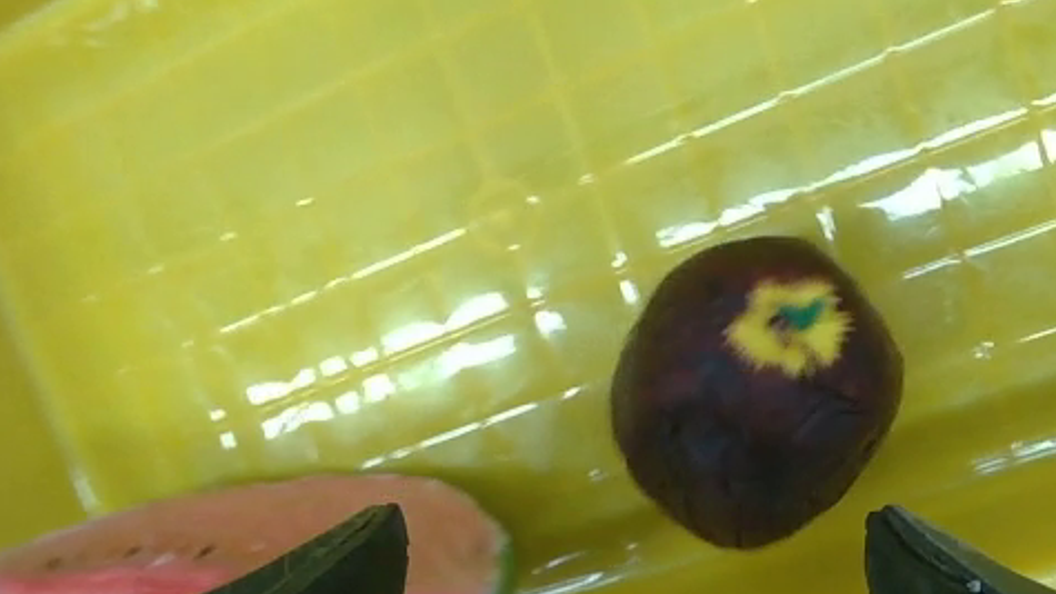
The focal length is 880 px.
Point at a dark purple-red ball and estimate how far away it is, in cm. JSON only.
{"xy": [759, 392], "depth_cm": 17.9}
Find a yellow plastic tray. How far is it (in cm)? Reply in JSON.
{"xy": [465, 116], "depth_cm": 24.0}
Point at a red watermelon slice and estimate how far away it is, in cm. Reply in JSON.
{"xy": [221, 550], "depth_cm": 22.7}
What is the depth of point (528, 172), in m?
0.24
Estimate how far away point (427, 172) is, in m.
0.24
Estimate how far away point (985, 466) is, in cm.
23.0
